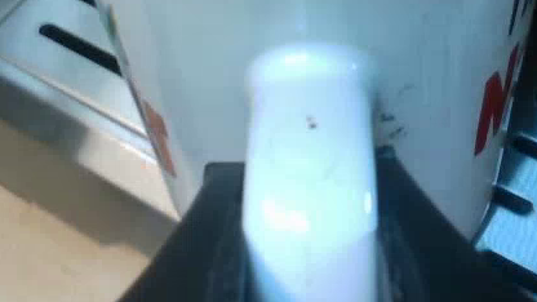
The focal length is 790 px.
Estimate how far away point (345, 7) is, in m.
0.11
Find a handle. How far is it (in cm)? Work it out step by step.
Location: (309, 198)
Endpoints: (244, 189), (376, 189)
Apparent size = 376 - 244 = 132 px
True size: about 1.6 cm
Depth = focal length * true size / apparent size = 790 * 1.6 / 132 = 9.6 cm
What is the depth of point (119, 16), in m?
0.13
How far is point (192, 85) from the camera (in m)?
0.12
